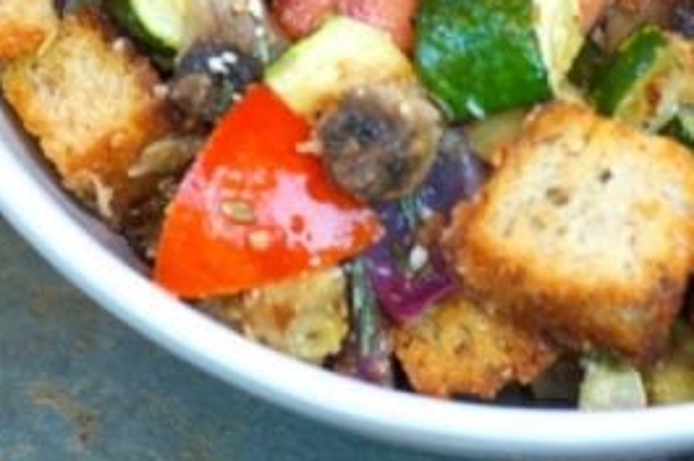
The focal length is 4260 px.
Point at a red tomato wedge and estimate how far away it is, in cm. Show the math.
Pixel: (257, 208)
Opposite edges: (161, 284), (318, 158)
Size in the image = √((318 − 161)² + (284 − 158)²) = 201 px
Physical size ≈ 2.9 cm
Distance = focal length × physical size ÷ size in the image = 4260 × 2.9 ÷ 201 = 61.5 cm
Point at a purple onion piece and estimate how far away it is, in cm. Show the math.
Pixel: (404, 242)
Opposite edges: (388, 315), (462, 134)
Size in the image = √((462 − 388)² + (315 − 134)²) = 196 px
Physical size ≈ 2.9 cm
Distance = focal length × physical size ÷ size in the image = 4260 × 2.9 ÷ 196 = 63.0 cm
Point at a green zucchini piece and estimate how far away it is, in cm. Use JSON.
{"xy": [498, 30], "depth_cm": 62.0}
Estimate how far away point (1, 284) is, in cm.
74.4
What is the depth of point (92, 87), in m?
0.643
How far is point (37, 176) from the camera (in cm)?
64.5
